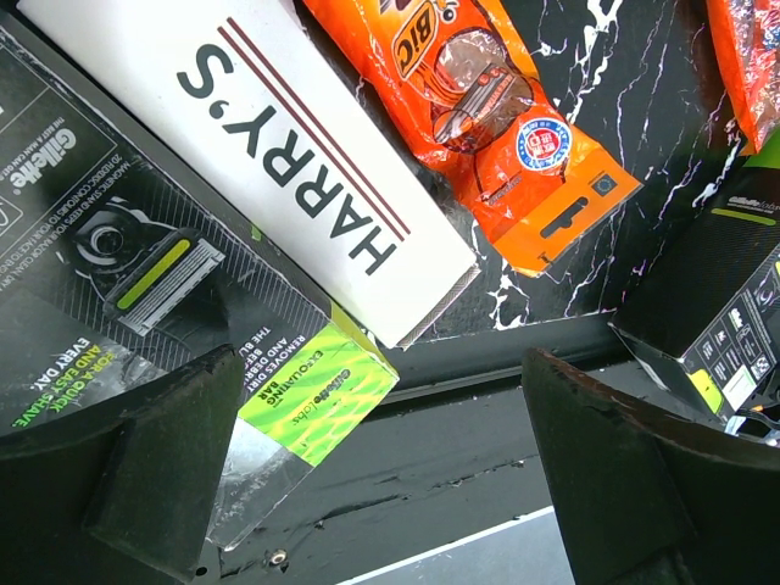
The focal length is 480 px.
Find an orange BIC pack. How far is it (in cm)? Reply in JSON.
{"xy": [447, 63], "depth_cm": 19.4}
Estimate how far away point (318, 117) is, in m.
0.16
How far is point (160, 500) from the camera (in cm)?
9.4
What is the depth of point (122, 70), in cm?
13.2
